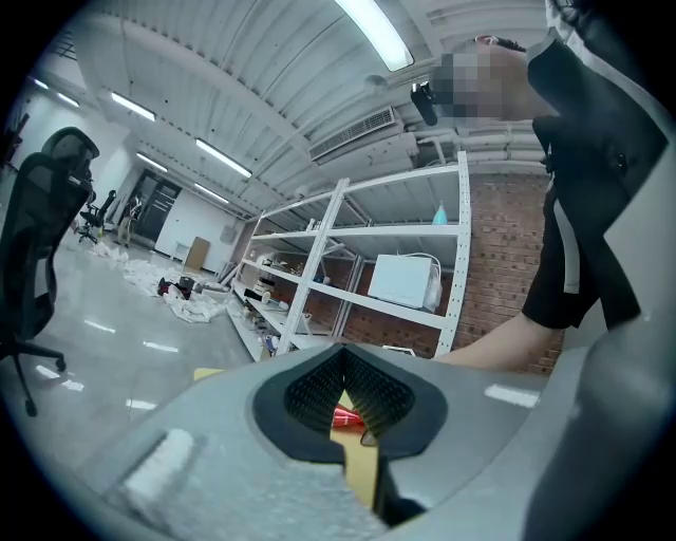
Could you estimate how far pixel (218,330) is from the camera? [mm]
approximately 1706mm

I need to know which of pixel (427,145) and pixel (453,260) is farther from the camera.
pixel (427,145)

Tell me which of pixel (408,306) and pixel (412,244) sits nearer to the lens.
pixel (408,306)

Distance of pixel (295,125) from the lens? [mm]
approximately 1680mm

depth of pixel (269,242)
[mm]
approximately 2317mm

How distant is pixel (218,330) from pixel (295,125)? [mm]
approximately 2917mm

